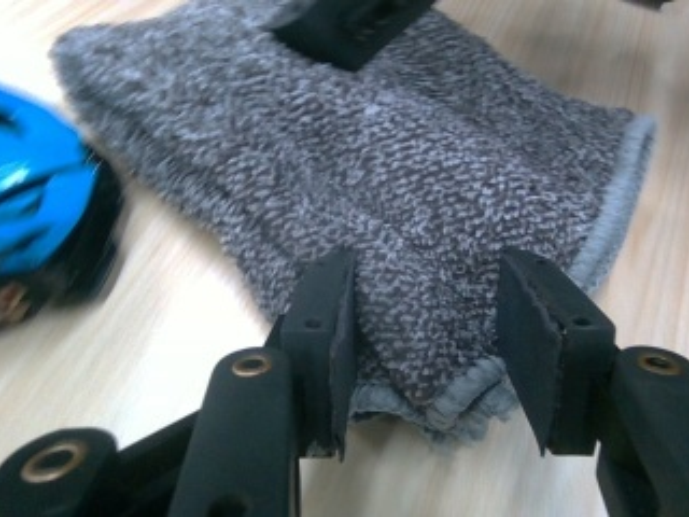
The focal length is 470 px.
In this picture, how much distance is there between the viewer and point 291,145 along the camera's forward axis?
10.2 centimetres

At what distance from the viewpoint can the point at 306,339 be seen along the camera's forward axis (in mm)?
67

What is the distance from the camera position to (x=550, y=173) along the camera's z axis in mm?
111

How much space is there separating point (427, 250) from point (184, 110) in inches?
2.34

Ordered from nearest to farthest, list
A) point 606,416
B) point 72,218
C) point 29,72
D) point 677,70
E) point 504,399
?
point 606,416
point 504,399
point 72,218
point 29,72
point 677,70

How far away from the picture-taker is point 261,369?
6.5cm

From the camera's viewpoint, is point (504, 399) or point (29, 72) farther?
point (29, 72)

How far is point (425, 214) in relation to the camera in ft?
0.321

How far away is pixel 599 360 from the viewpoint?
6.5 cm

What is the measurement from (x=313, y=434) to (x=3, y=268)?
3.02 inches

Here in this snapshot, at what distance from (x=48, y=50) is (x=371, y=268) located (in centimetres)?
14.6

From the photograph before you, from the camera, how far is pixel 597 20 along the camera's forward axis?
0.662 feet

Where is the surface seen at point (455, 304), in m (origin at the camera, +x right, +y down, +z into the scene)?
(0.022, 0.009, 0.091)

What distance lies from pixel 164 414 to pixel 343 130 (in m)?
0.076

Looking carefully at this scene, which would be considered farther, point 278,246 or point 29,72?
point 29,72

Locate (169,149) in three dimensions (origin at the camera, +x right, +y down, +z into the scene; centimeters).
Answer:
(-3.7, -2.3, 10.2)

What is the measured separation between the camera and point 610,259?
108 millimetres

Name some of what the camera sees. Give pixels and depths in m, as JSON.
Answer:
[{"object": "car", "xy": [1, 203], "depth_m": 0.109}, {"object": "cloth", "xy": [390, 162], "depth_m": 0.101}]
